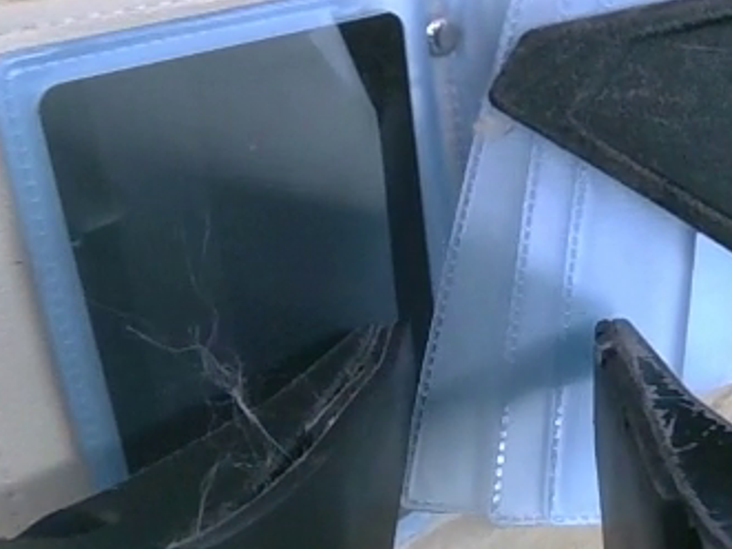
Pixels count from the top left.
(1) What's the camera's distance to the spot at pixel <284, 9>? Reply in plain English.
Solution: 0.140 m, roughly.
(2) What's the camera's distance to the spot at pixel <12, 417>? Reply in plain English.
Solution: 0.136 m, roughly.
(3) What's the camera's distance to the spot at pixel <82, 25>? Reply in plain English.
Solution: 0.128 m, roughly.
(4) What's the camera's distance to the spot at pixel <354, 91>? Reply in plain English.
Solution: 0.148 m, roughly.
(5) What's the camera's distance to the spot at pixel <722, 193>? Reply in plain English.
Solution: 0.128 m, roughly.
